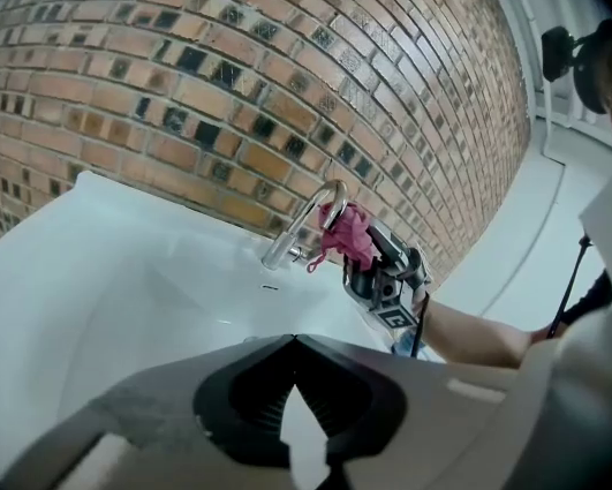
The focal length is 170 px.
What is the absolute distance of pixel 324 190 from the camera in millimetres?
330

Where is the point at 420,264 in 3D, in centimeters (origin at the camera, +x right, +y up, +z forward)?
(19.1, -3.2, 26.6)

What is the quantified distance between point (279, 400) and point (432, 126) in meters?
0.705

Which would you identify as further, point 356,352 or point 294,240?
point 294,240

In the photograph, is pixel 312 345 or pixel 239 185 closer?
pixel 312 345

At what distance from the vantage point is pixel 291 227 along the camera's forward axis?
38.6 centimetres

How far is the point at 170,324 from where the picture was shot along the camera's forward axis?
0.234 m

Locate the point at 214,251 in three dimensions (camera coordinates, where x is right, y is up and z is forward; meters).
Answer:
(-0.203, -0.016, 0.357)

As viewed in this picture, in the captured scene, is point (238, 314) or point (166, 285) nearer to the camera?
point (166, 285)

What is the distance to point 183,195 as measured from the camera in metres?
0.325

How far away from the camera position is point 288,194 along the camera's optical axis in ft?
1.348

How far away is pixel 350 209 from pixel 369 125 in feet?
0.933

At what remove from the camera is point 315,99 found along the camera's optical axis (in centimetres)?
30.6

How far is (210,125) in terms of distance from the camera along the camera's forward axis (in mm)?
269

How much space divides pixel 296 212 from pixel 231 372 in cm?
41.5

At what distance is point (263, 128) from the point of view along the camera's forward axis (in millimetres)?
310

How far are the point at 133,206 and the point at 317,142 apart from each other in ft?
1.420

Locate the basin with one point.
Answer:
(88,316)
